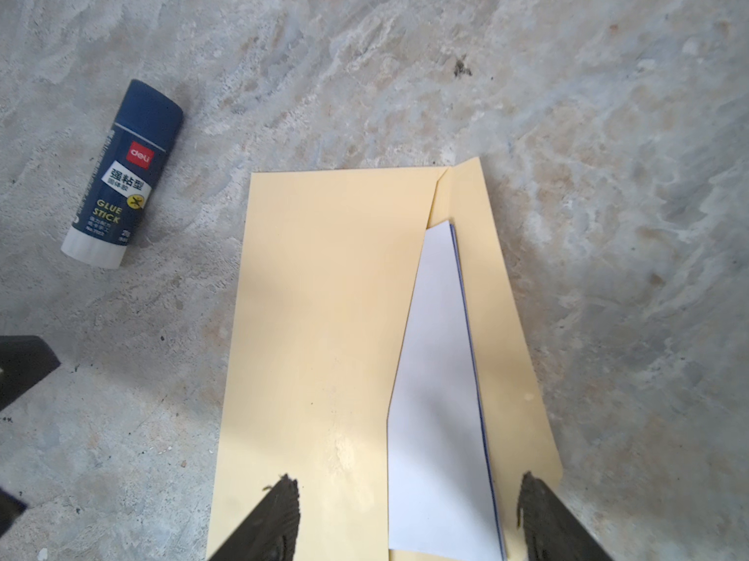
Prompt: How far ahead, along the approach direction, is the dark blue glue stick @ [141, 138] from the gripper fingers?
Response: 14.1 cm

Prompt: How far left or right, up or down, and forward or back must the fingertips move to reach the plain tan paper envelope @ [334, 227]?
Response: left: 3.5 cm, up: 4.7 cm and forward: 10.6 cm

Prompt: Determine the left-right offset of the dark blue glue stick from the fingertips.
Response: left: 14.2 cm

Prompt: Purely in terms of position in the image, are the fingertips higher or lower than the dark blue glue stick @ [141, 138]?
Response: lower

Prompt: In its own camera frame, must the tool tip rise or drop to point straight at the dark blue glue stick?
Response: up

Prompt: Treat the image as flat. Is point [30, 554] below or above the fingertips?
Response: below

